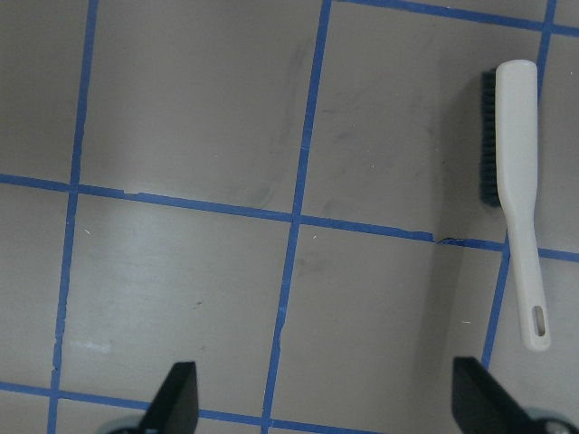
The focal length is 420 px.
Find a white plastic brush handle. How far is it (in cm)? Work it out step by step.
Pixel: (516, 94)
Edge pixels: (513, 61), (528, 348)
Apparent size = √((528 - 513)² + (348 - 61)²) = 287 px
True size ≈ 27.2 cm
Depth = focal length × true size / apparent size = 420 × 27.2 / 287 = 39.8 cm
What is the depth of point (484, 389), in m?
0.122
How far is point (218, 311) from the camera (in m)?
0.472
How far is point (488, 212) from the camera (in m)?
0.462
